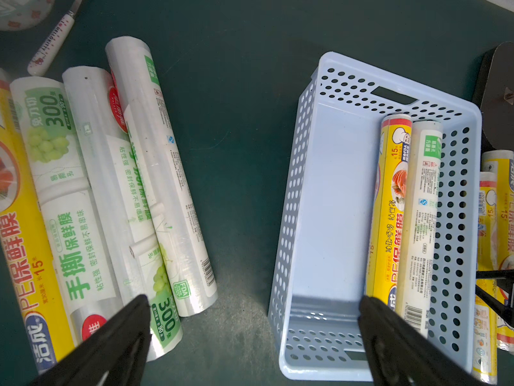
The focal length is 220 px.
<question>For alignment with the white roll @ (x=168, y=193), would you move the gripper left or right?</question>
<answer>Going by the photo, left.</answer>
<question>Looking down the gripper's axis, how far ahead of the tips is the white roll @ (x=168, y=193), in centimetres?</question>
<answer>Looks like 15 cm.</answer>
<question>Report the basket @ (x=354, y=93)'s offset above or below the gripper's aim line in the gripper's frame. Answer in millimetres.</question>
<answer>Go 64 mm up.</answer>
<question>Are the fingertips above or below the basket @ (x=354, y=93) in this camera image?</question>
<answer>In the camera image, the fingertips are below the basket @ (x=354, y=93).</answer>
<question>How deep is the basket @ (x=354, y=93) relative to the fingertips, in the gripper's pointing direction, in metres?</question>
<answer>0.26 m or so.</answer>
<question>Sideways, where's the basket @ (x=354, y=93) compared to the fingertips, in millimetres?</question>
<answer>134 mm to the right.</answer>
